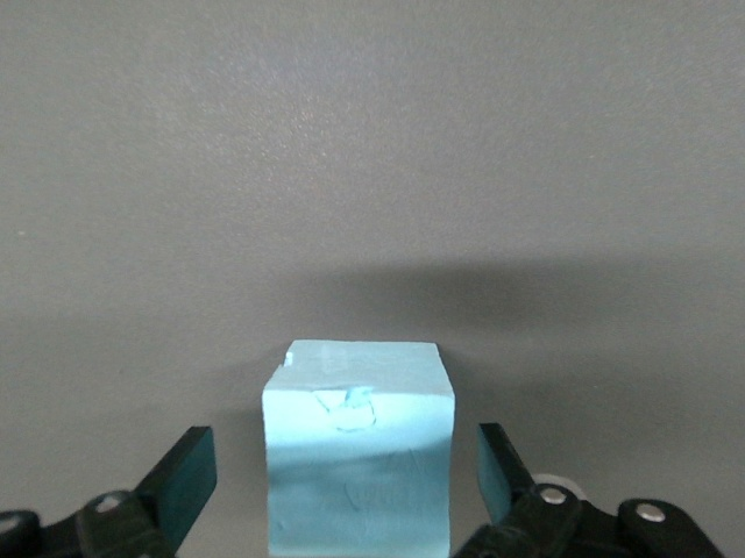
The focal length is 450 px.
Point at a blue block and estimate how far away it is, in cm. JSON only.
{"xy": [357, 413], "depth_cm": 13.7}
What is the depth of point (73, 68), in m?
0.180
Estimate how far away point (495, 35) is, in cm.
17.5
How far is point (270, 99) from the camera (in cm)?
18.0
